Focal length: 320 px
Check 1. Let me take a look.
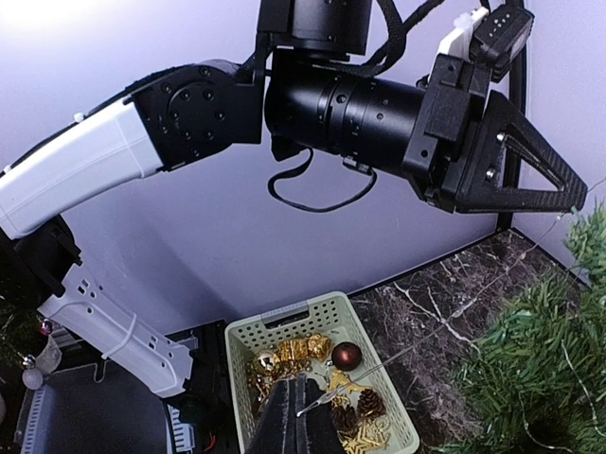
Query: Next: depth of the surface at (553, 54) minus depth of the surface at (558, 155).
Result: Roughly 28.8 cm farther from the camera.
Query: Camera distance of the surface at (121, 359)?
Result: Its depth is about 31.2 cm.
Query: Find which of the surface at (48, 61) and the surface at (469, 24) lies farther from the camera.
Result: The surface at (48, 61) is more distant.
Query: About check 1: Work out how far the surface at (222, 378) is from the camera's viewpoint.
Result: It's roughly 49.5 cm from the lens.
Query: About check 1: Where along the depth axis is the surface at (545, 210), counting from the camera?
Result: Close to 13.8 cm.
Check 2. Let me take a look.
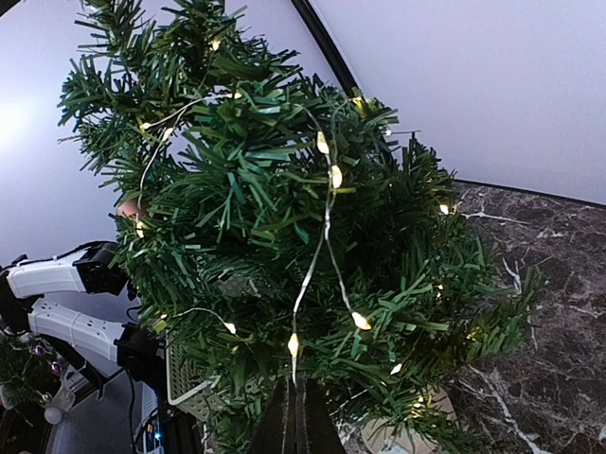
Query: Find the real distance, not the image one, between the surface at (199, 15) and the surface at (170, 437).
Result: About 58.5 cm apart.
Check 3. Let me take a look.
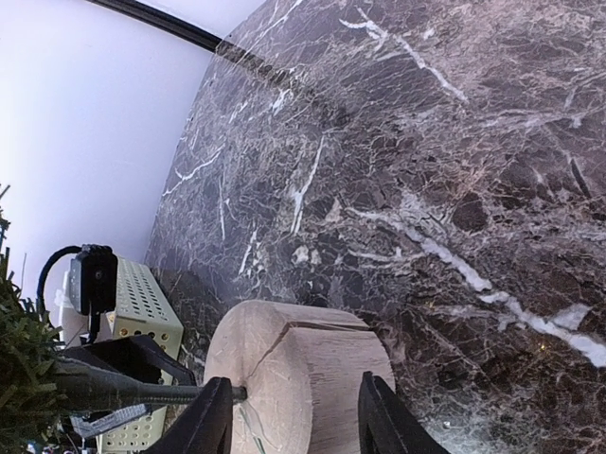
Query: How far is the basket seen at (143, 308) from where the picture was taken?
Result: The basket seen at (143, 308) sits about 33.8 cm away.
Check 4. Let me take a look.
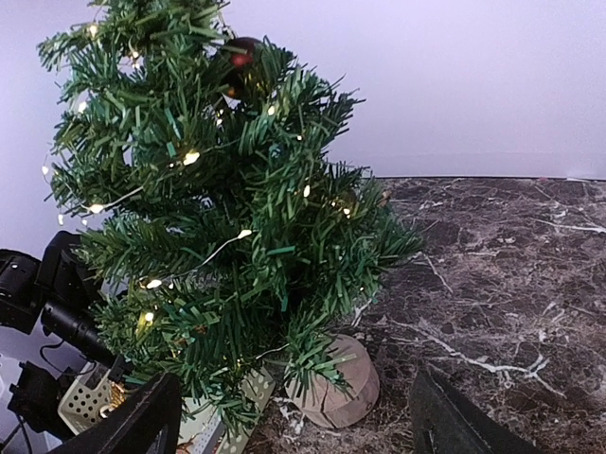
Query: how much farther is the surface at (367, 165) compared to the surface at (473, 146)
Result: Roughly 17.4 cm.
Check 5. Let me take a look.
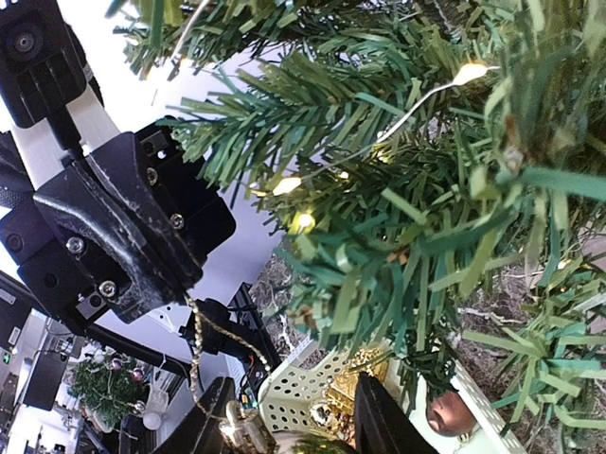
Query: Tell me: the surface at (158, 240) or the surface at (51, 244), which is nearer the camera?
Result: The surface at (158, 240) sits closer.
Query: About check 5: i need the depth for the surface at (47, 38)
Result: Roughly 8.3 cm from the viewpoint.
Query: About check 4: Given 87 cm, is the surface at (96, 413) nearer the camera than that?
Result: yes
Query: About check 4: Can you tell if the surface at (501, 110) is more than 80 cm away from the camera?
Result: no
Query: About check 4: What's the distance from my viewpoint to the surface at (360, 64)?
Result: About 56.6 cm.
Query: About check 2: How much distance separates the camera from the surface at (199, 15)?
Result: Maybe 10.2 cm.
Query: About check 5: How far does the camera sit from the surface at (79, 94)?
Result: I'd say 10.2 cm.
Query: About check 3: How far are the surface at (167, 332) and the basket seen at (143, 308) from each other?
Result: roughly 4.2 cm
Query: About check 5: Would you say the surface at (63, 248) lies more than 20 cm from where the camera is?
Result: no
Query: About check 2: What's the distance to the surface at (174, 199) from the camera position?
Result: It's 14.2 cm away.
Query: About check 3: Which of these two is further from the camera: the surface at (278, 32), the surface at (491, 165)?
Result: The surface at (278, 32) is farther.
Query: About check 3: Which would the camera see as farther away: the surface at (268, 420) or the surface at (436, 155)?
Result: The surface at (436, 155) is deeper.
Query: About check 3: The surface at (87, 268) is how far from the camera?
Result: About 20.8 cm from the camera.
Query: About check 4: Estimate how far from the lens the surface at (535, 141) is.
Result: Depth: 45.4 cm.
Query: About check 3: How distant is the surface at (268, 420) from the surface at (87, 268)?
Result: Estimated: 18.0 cm.
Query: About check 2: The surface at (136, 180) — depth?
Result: About 15.2 cm from the camera.
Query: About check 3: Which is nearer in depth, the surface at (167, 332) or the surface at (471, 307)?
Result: The surface at (471, 307) is closer.
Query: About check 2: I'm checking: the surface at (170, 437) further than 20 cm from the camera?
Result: yes
